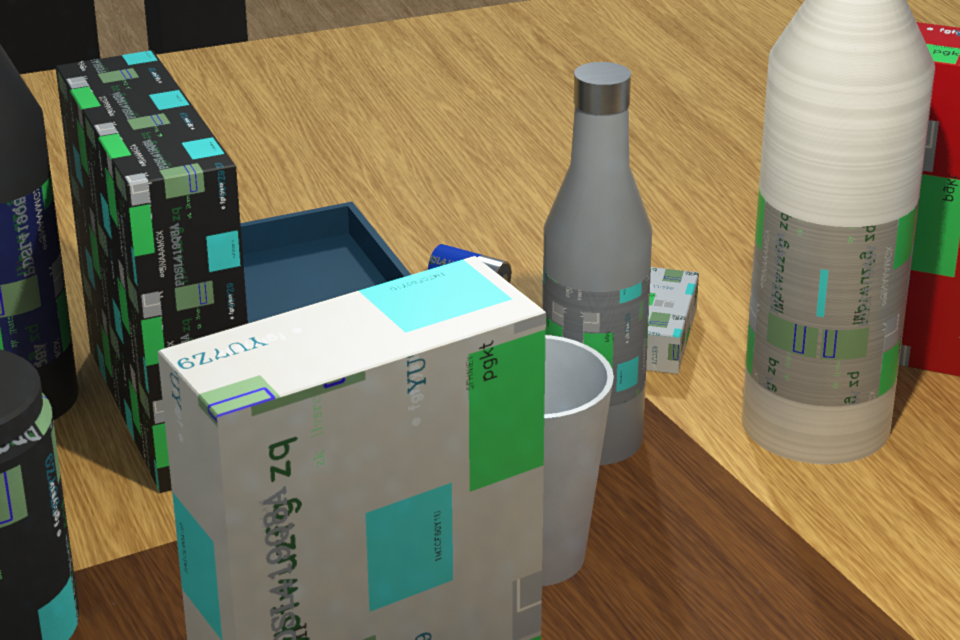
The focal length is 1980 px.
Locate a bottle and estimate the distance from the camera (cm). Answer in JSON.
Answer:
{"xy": [602, 251], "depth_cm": 106.6}

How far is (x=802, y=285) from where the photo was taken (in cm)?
108.7

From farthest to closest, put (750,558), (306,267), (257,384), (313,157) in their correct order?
(313,157) → (306,267) → (750,558) → (257,384)

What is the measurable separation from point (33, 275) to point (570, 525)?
0.348 metres

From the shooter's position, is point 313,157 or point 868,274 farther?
point 313,157

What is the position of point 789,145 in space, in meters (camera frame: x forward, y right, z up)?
(1.055, 0.165, 0.093)

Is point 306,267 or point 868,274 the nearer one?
point 868,274

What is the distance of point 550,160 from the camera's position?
148.4cm

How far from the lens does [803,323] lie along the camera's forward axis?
1.099m

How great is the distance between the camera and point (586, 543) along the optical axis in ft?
3.450

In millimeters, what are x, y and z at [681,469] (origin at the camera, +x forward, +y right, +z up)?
(1133, 115, -86)

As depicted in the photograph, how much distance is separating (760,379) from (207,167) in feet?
1.117

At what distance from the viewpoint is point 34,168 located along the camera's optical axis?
1.109 meters

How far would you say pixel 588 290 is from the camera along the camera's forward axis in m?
1.078

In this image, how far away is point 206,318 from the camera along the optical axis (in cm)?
107.6

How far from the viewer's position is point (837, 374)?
3.642 feet

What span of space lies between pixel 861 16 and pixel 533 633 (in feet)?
1.182

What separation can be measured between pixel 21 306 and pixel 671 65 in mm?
685
